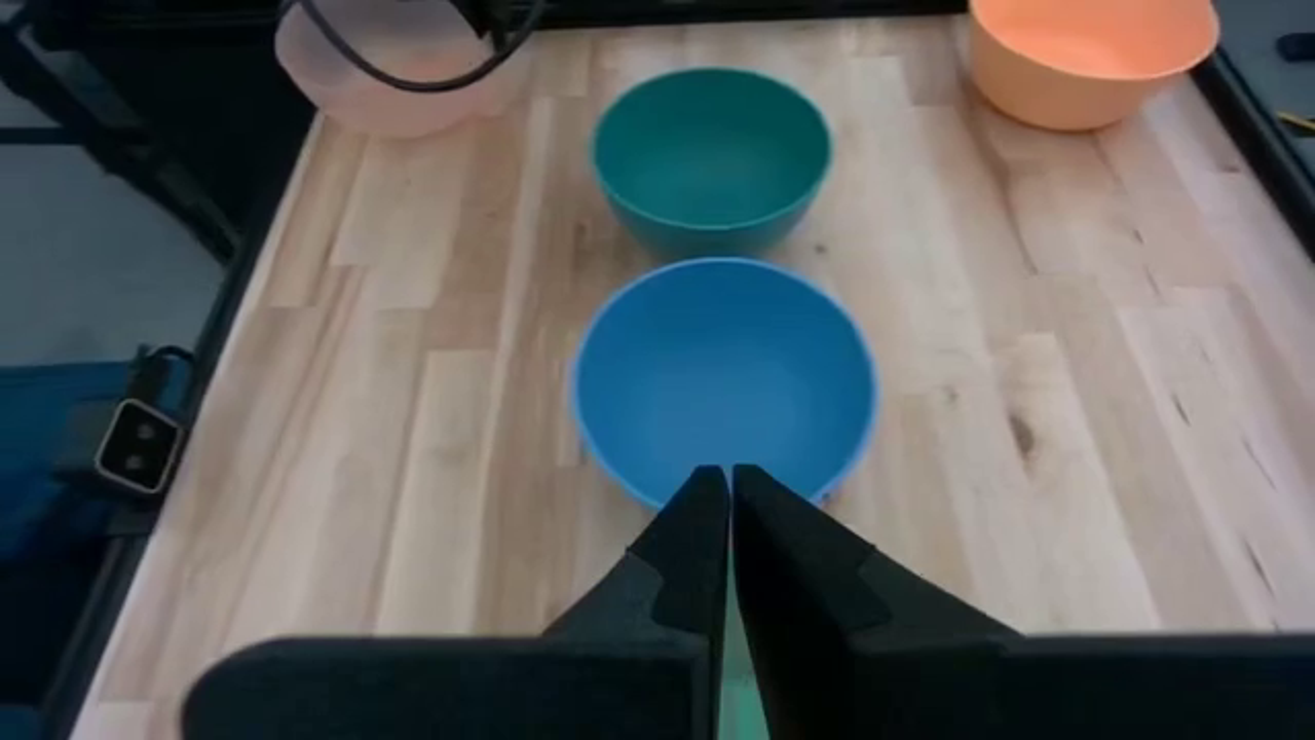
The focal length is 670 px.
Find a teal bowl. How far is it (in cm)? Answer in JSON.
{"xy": [709, 140], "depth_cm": 47.6}
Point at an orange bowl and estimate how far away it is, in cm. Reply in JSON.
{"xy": [1106, 58], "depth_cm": 53.9}
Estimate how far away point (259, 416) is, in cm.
41.0
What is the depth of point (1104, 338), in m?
0.415
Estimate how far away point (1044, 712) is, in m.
0.036
